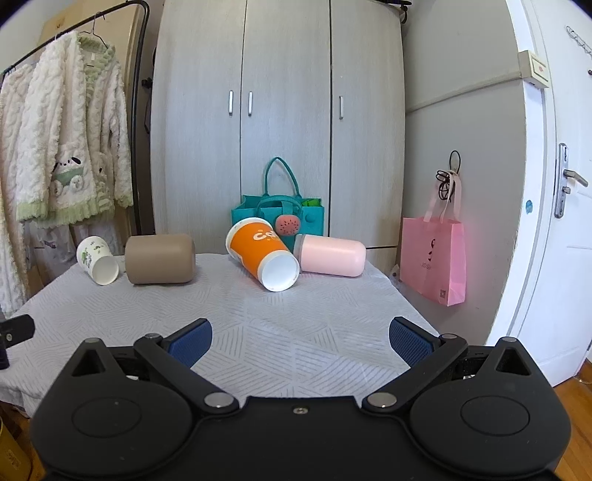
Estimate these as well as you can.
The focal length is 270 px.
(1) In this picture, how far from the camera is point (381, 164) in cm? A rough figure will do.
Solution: 109 cm
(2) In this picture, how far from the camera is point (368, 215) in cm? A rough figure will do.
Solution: 114 cm
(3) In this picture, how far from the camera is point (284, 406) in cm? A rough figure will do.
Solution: 5 cm
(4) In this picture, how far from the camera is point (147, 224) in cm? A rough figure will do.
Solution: 116 cm
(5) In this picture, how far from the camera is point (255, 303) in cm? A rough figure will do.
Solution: 35 cm
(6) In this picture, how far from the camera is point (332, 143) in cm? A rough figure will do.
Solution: 101 cm
